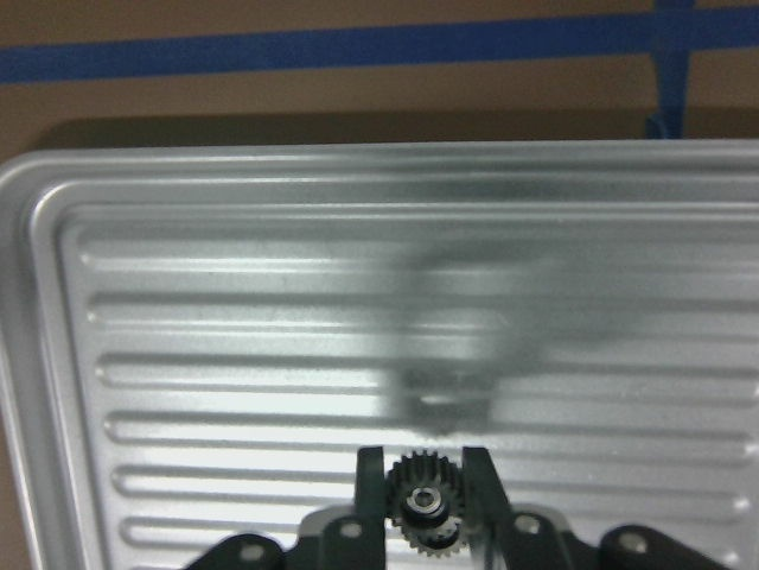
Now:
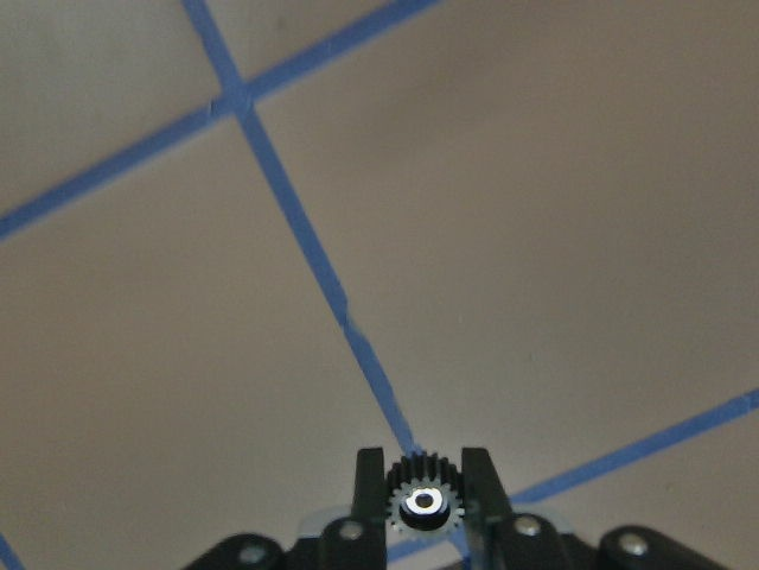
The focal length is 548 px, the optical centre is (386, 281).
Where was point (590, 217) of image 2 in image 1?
out of view
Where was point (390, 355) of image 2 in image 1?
out of view
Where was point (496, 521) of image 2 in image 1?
on the gripper
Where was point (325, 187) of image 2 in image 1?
out of view
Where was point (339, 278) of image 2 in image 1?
out of view
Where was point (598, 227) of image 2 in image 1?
out of view
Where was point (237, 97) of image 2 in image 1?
out of view
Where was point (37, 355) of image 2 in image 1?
out of view
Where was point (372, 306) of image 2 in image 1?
out of view
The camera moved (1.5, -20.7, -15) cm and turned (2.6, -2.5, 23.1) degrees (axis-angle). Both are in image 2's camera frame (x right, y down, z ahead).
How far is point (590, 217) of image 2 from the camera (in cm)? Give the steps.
Match in image 1: out of view, so can't triangulate
Depth by eye ≈ 25.9 cm
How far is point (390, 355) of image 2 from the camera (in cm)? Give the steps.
Match in image 1: out of view, so can't triangulate
Depth by eye ≈ 27.7 cm
